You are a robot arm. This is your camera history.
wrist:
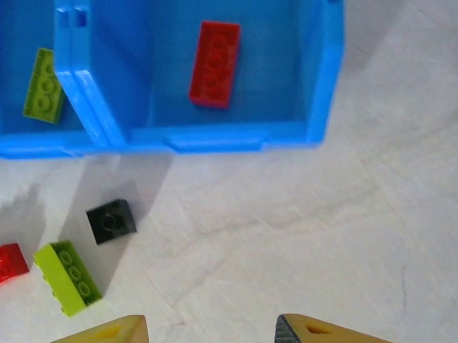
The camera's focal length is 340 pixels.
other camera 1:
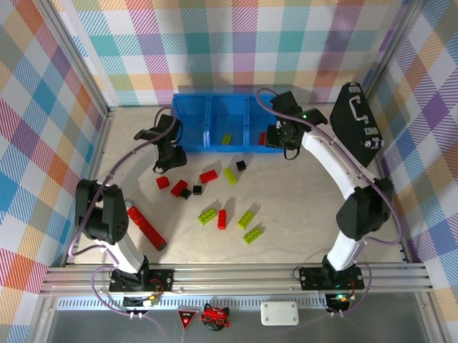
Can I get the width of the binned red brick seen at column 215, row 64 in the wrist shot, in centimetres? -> ~3.3 cm
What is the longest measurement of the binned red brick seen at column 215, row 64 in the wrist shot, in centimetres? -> ~6.8 cm
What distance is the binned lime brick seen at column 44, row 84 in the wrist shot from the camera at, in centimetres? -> ~30.4 cm
